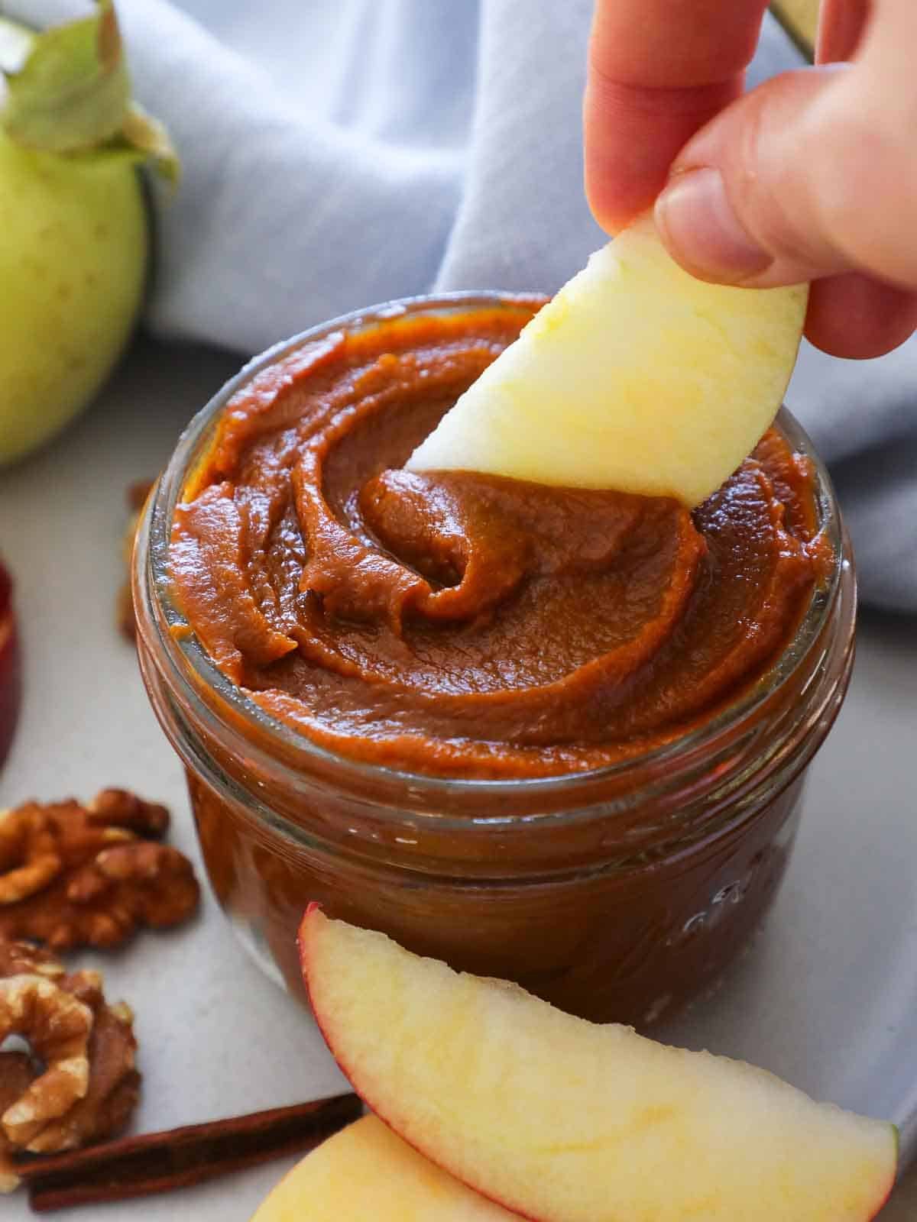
(1) What's the camera depth reading for the jar rim seen at x=422, y=783? Round it. Say it as you would aloud.
Solution: twenty-five centimetres
(2) So how far is the jar rim seen at x=422, y=783 from the glass mason jar seen at x=501, y=843? Round it. Say it as you would aloud.
Solution: one centimetre
(3) What is the true 3D distance from the cinnamon stick seen at x=180, y=1155 to the apple slice seen at x=627, y=379? Round it. Say it as you would aloud.
Solution: eleven centimetres
(4) For this image, determine the depth of the apple slice seen at x=627, y=379. Round it. Say it as you would aloud.
Solution: twenty-six centimetres
(5) Say whether the cinnamon stick seen at x=180, y=1155 is located less than 10 centimetres from the camera that shot this.
Solution: nope
(6) From the camera, how far is the glass mason jar seen at x=501, y=843? Round it. Say it as you would aloud.
Solution: twenty-five centimetres
(7) Give an estimate of the distance between point x=234, y=498 and point x=235, y=672. Round it. Say it as you would aloud.
Solution: three centimetres
